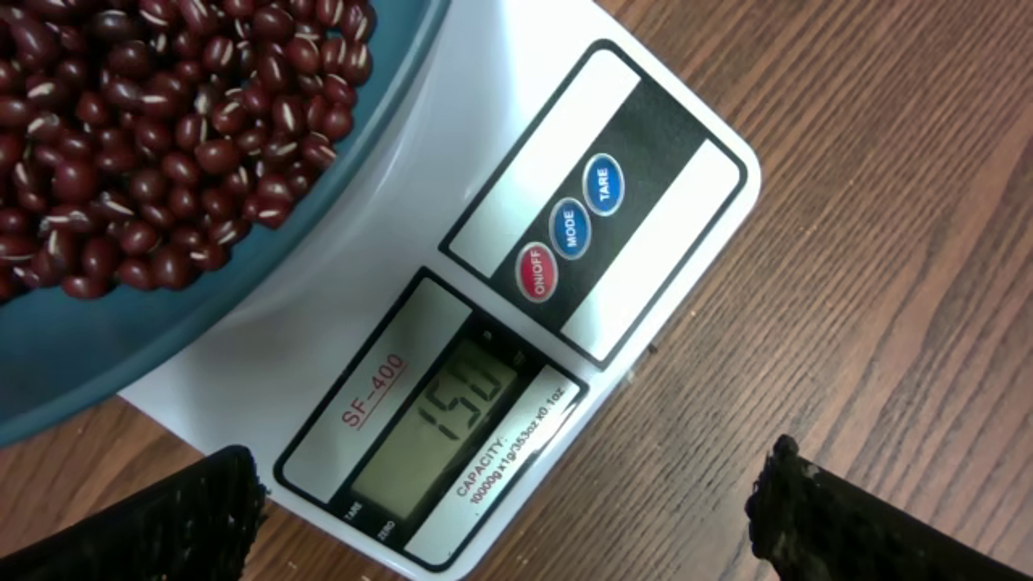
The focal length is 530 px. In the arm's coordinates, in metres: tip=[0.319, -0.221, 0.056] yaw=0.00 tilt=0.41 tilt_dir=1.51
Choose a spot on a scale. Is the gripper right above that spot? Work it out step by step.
Scale: pixel (410, 370)
Going straight down, the gripper lands at: (510, 408)
Gap right in the image ≈ -0.026 m
Gap up in the image ≈ 0.011 m
Image right, in the arm's axes = (cos(yaw), sin(yaw)) = (cos(0.00), sin(0.00)) = (1.000, 0.000)
Image up, in the arm's axes = (-sin(yaw), cos(yaw)) = (0.000, 1.000)
Move = gap right × image right + gap up × image up = -0.026 × (1.000, 0.000) + 0.011 × (0.000, 1.000) = (-0.026, 0.011) m
Target = tip + move = (0.319, -0.221) + (-0.026, 0.011) = (0.293, -0.210) m
Length of the move = √((-0.026)² + 0.011²) = 0.028 m
Lined up (within 0.02 m)? 0.028 ≥ 0.02, so no
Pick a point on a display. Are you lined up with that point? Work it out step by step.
Display: pixel (439, 425)
Going straight down, the gripper lands at: (510, 408)
Gap right in the image ≈ -0.019 m
Gap up in the image ≈ -0.004 m
Image right, in the arm's axes = (cos(yaw), sin(yaw)) = (cos(0.00), sin(0.00)) = (1.000, 0.000)
Image up, in the arm's axes = (-sin(yaw), cos(yaw)) = (0.000, 1.000)
Move = gap right × image right + gap up × image up = -0.019 × (1.000, 0.000) + (-0.004) × (0.000, 1.000) = (-0.019, -0.004) m
Target = tip + move = (0.319, -0.221) + (-0.019, -0.004) = (0.300, -0.225) m
Length of the move = √((-0.019)² + (-0.004)²) = 0.019 m
Lined up (within 0.02 m)? 0.019 < 0.02, so yes
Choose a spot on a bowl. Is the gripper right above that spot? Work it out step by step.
Bowl: pixel (81, 346)
Going straight down, the gripper lands at: (510, 408)
Gap right in the image ≈ -0.074 m
Gap up in the image ≈ 0.023 m
Image right, in the arm's axes = (cos(yaw), sin(yaw)) = (cos(0.00), sin(0.00)) = (1.000, 0.000)
Image up, in the arm's axes = (-sin(yaw), cos(yaw)) = (0.000, 1.000)
Move = gap right × image right + gap up × image up = -0.074 × (1.000, 0.000) + 0.023 × (0.000, 1.000) = (-0.074, 0.023) m
Target = tip + move = (0.319, -0.221) + (-0.074, 0.023) = (0.245, -0.198) m
Length of the move = √((-0.074)² + 0.023²) = 0.077 m
Lined up (within 0.02 m)? 0.077 ≥ 0.02, so no
